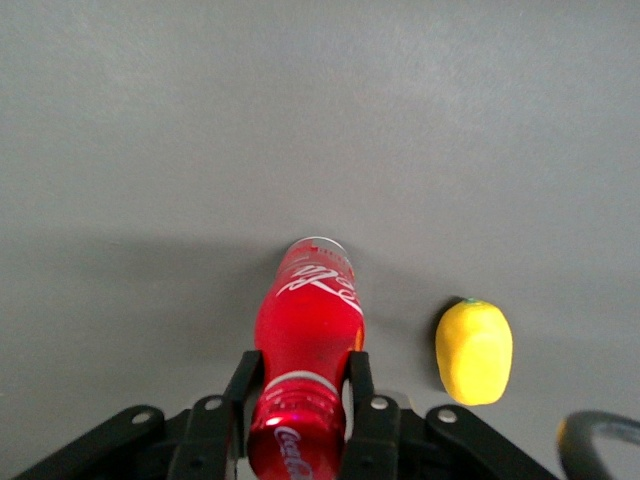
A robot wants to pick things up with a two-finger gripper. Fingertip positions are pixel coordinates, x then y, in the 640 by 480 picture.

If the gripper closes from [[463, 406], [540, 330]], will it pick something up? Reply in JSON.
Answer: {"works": false, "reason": "slips"}

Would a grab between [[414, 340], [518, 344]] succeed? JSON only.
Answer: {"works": true}

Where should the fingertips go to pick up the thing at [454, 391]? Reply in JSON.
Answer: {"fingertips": [[420, 345], [513, 344]]}

